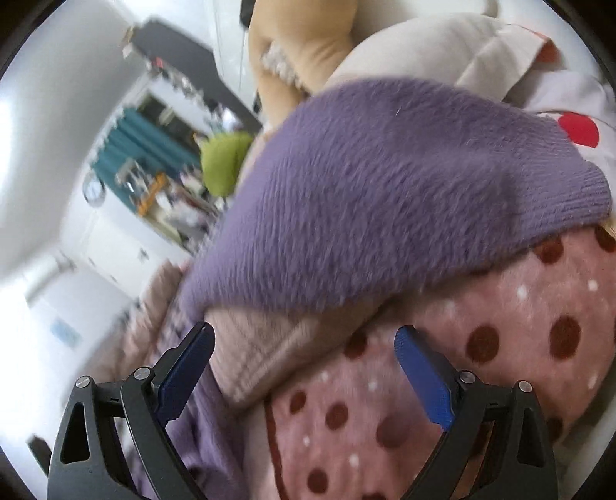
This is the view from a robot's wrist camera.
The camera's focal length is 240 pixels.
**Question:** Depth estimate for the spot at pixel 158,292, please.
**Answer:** 1005 mm

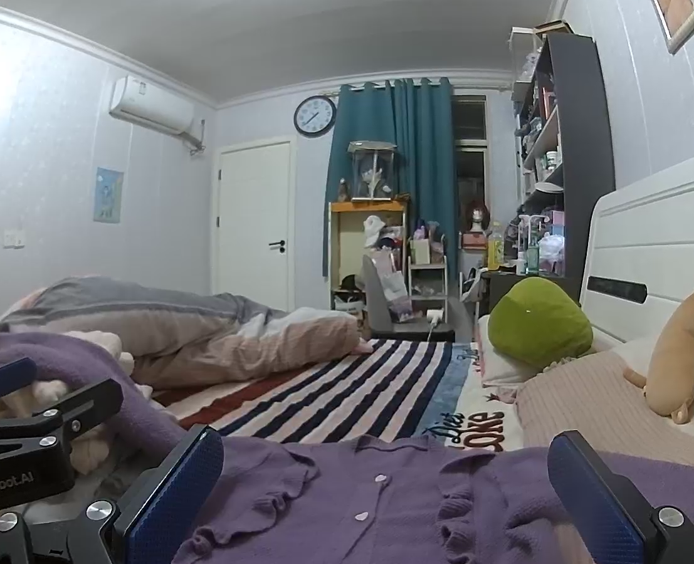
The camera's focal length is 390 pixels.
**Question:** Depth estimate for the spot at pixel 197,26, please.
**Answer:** 2342 mm

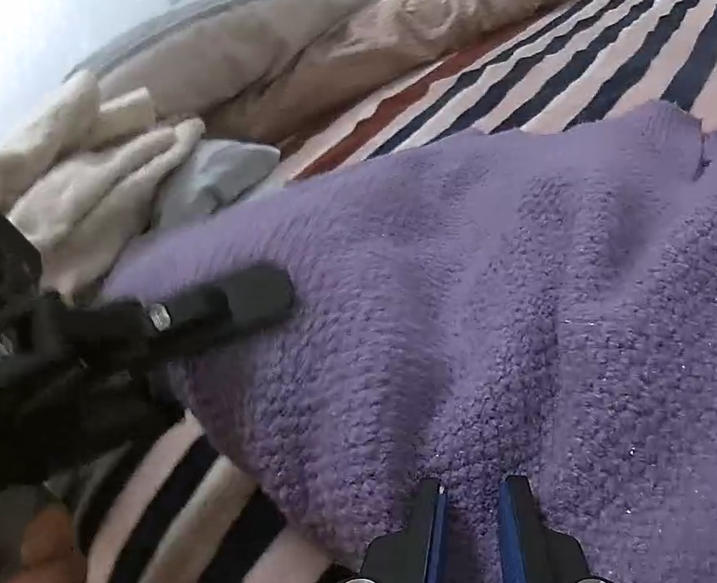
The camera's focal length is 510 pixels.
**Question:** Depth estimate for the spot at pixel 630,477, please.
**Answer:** 100 mm

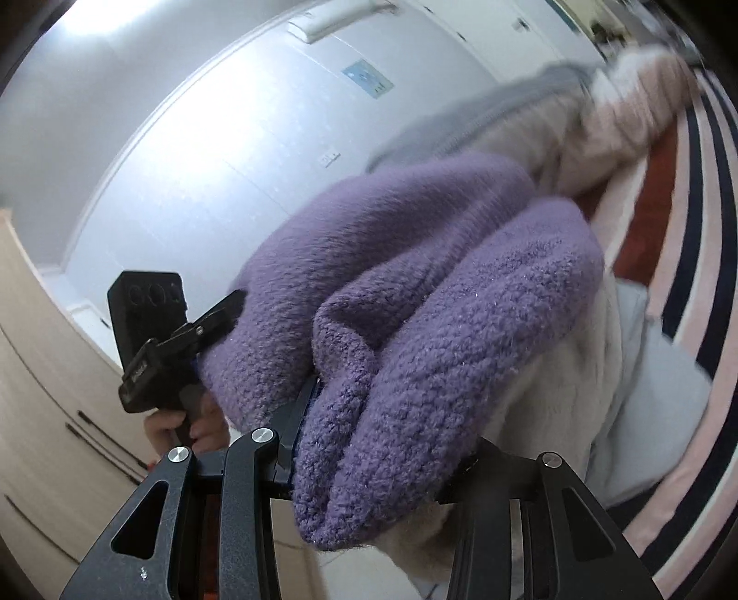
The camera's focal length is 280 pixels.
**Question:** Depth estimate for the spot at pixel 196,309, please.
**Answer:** 1978 mm

